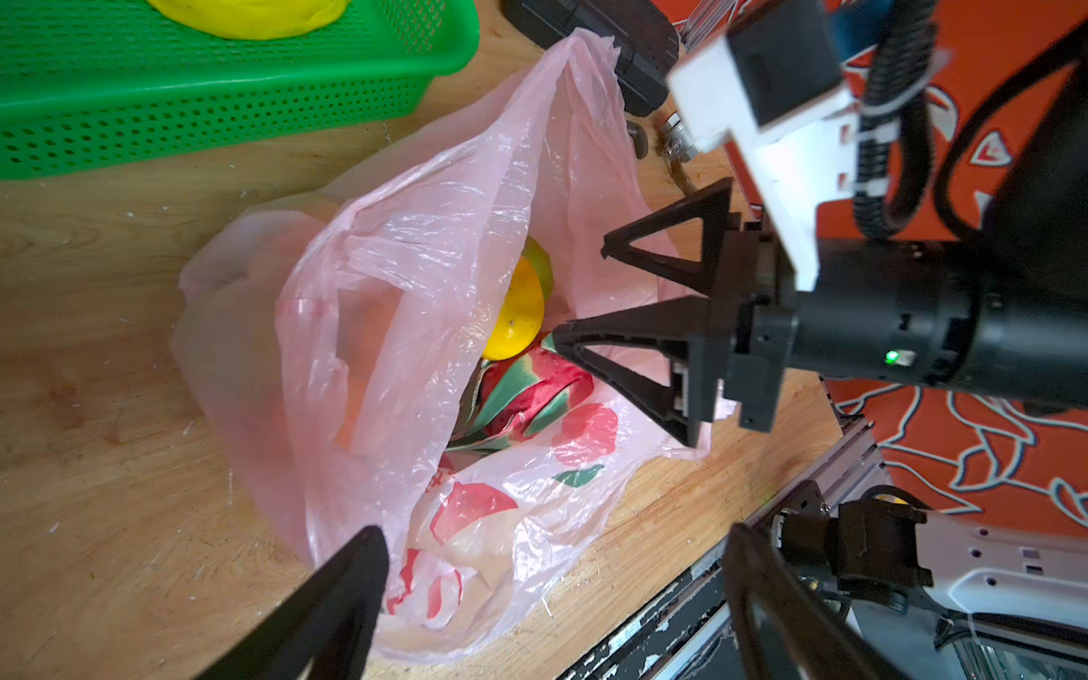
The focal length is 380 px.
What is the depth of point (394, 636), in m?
0.170
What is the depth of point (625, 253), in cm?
24.5
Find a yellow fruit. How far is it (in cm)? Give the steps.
Pixel: (515, 331)
Endpoints: (504, 359), (536, 274)
Apparent span = sqrt((536 - 504)^2 + (359 - 274)^2) = 91 px
Physical span: about 6.1 cm
Distance = focal length * physical span / apparent span = 380 * 6.1 / 91 = 25.5 cm
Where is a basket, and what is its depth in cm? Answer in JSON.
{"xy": [122, 86], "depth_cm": 19.3}
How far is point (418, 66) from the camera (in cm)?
28.5
